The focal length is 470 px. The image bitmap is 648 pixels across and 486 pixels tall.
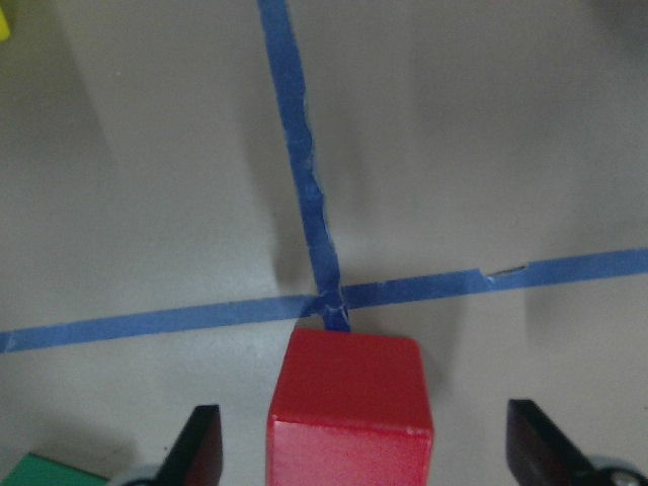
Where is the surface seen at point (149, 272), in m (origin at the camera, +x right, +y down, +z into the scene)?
(-0.067, 0.011, 0.179)

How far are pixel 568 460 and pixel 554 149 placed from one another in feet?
0.300

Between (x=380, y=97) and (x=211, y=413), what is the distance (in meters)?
0.110

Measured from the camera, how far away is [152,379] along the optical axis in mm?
197

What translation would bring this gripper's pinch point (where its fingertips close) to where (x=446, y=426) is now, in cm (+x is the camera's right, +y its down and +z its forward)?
(3.7, 1.8, 3.2)

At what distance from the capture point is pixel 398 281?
17.1cm

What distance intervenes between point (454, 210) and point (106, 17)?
0.420 ft

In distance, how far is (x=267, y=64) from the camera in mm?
148

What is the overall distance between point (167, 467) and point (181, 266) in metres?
0.081

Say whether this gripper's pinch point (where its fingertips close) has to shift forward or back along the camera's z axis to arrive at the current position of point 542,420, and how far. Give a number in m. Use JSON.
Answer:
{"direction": "back", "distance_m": 0.032}

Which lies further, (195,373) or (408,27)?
(195,373)

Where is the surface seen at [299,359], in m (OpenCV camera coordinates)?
(-0.009, 0.040, 0.162)

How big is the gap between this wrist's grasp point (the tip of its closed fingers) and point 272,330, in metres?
0.046

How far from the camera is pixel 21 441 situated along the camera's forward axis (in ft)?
0.714

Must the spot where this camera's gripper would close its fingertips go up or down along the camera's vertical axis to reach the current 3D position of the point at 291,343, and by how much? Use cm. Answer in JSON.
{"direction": "up", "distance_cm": 2.1}

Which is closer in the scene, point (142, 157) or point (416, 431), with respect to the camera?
point (416, 431)

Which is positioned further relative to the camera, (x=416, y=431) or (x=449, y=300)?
(x=449, y=300)

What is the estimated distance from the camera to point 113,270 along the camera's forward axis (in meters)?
0.180

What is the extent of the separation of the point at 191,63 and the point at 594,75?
124 millimetres

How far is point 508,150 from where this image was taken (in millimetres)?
151

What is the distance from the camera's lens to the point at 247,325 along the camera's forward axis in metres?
0.184

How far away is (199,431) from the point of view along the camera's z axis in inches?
5.06

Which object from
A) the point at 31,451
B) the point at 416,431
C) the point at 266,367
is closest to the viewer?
the point at 416,431

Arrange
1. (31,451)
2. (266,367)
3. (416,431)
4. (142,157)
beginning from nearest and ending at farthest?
1. (416,431)
2. (142,157)
3. (266,367)
4. (31,451)

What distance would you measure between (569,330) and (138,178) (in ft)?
0.540

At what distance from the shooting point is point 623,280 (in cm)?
16.3

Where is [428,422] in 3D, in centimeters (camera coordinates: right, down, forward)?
(3.0, 5.3, 14.0)
